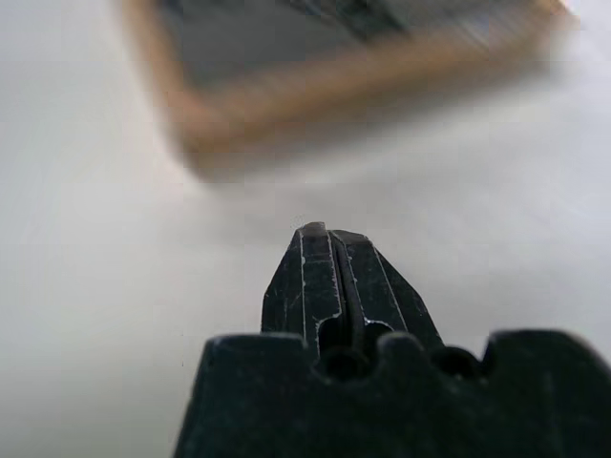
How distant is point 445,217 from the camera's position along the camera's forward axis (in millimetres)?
146

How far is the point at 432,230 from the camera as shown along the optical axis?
14.2cm

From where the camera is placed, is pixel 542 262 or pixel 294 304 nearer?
pixel 294 304

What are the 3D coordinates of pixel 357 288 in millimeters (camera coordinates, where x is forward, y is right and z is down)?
(71, 11, 11)

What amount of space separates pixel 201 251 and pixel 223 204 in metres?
0.02

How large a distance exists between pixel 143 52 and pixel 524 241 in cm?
17.2

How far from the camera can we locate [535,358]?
0.06 meters

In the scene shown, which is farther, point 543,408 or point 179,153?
point 179,153

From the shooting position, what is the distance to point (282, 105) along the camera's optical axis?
0.15 metres

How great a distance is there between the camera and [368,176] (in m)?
0.15

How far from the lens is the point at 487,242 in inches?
5.62

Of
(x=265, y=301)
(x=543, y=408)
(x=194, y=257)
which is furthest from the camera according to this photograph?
(x=194, y=257)

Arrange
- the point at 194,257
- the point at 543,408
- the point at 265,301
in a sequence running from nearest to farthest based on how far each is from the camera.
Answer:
the point at 543,408 → the point at 265,301 → the point at 194,257

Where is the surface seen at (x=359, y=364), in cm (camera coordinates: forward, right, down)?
(6.1, 0.9, 2.2)

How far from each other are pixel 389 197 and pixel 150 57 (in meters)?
0.11

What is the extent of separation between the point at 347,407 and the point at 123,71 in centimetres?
15.8

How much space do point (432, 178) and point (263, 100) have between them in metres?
0.07

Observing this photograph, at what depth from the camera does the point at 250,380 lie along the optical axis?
0.172 ft

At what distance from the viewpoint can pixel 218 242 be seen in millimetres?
132

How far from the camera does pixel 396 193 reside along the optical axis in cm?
14.8

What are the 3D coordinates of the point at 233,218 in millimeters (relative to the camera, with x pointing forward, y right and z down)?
(137, -24, -4)

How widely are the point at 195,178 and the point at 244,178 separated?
1.8cm

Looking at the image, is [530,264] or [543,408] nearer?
[543,408]
